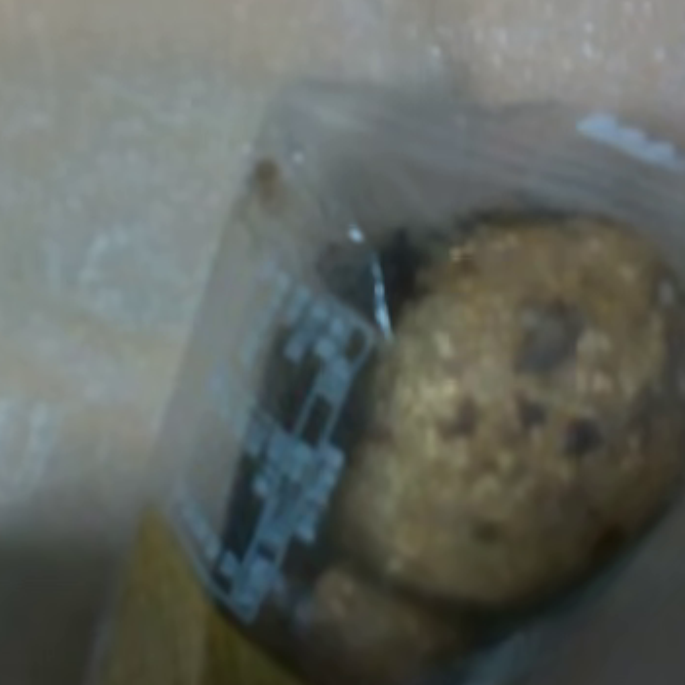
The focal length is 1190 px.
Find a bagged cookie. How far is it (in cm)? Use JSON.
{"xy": [490, 330], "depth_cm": 9.8}
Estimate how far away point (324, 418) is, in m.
0.10
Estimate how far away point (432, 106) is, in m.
0.12
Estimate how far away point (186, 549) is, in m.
0.11
